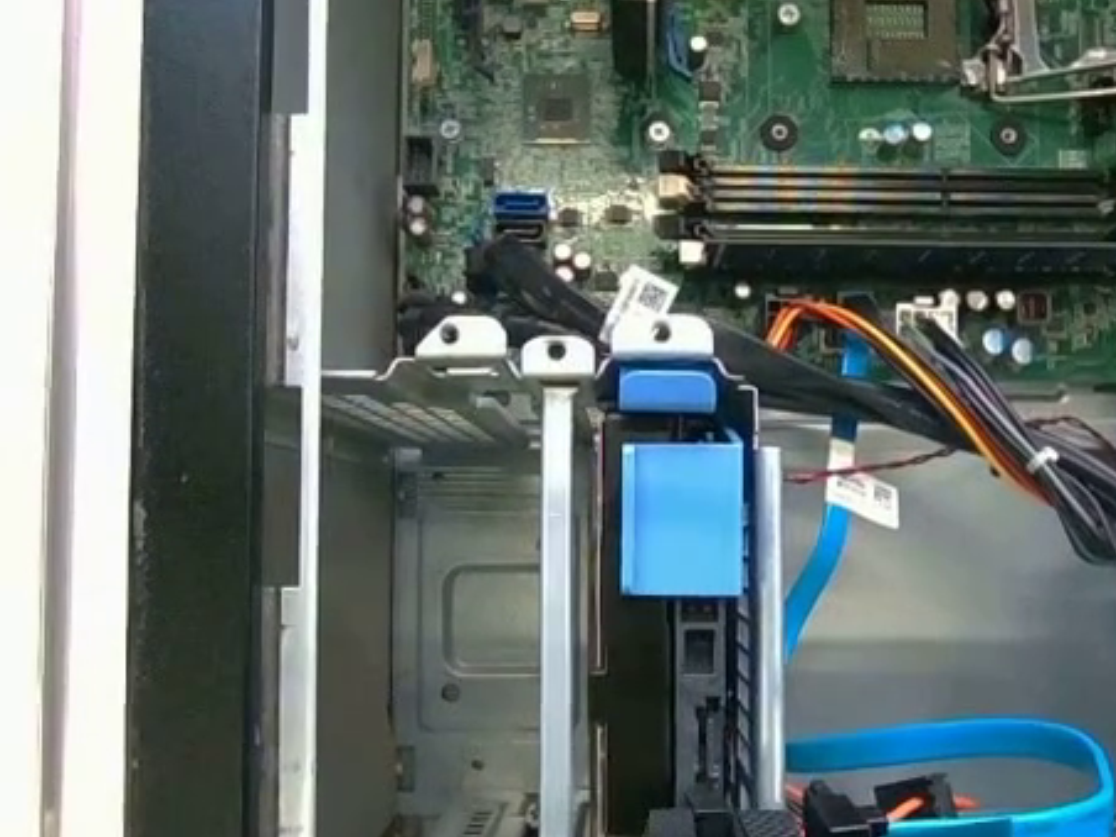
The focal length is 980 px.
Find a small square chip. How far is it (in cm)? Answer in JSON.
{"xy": [556, 119], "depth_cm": 31.1}
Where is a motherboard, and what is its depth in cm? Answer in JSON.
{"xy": [704, 82], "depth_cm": 31.2}
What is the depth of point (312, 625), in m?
0.16
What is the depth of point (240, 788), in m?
0.15
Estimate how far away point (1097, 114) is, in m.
0.32
